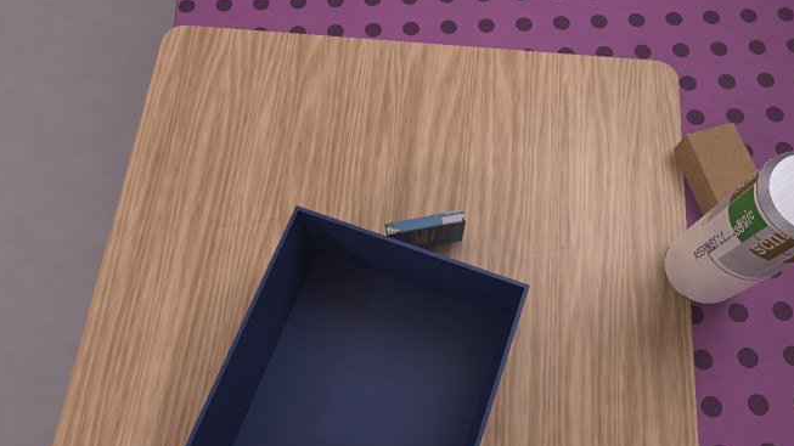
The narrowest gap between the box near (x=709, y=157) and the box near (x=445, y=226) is 17.7cm.
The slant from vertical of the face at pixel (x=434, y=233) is 0 deg.
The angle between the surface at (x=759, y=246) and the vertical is 0 deg.
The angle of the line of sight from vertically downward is 21 deg.
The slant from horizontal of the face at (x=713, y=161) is 0 deg.
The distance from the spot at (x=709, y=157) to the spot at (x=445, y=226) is 20.0cm.
